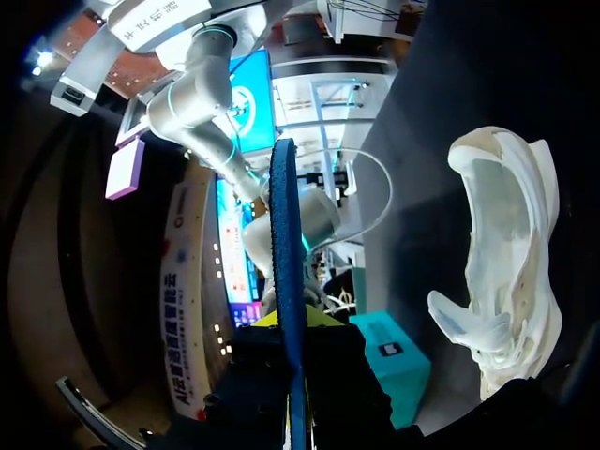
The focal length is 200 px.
* **the point at (429, 279) camera range:** 34 cm.
* **the point at (390, 187) depth estimate:** 51 cm.
* **measured depth of the point at (250, 125):** 137 cm.
